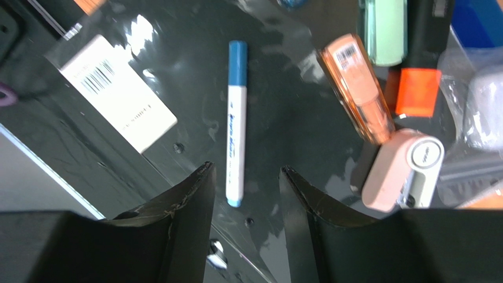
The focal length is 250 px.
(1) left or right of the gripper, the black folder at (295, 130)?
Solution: right
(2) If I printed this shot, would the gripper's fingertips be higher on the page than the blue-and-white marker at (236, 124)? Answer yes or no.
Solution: no
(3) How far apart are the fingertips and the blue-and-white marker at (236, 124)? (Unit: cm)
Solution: 5 cm
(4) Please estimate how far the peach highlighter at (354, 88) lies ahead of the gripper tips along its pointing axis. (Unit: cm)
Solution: 6 cm
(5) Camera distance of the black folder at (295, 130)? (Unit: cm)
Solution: 20 cm
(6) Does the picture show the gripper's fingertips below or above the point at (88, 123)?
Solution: below
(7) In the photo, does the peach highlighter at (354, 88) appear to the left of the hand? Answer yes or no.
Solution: no
